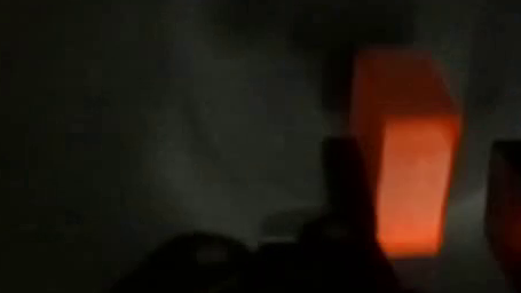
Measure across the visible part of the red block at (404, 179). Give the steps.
True size ≈ 4.4 cm
Edge pixels: (404, 49), (404, 259)
Apparent size = 259 - 49 = 210 px
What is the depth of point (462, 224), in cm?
21.6
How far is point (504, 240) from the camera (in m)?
0.16
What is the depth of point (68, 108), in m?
0.17
